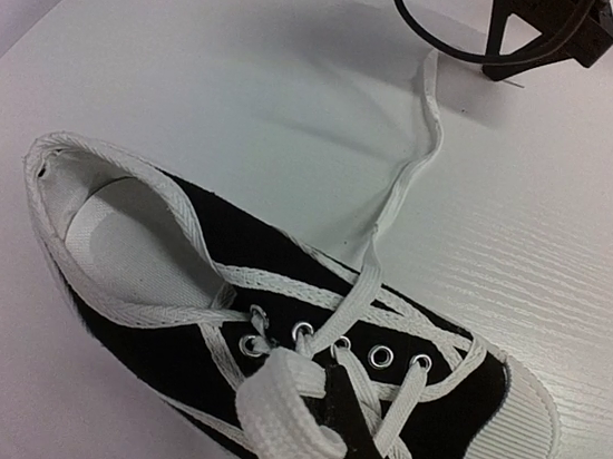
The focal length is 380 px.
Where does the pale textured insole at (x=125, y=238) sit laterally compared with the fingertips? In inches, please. Left: 3.4 inches.
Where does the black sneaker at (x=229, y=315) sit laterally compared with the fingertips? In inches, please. Left: 1.2 inches.
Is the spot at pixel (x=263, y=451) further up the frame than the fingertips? No.
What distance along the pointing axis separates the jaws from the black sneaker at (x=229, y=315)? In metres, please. 0.024 metres.
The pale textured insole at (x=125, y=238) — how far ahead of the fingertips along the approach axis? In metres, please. 0.063 metres.
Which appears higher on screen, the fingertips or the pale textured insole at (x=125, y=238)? The pale textured insole at (x=125, y=238).
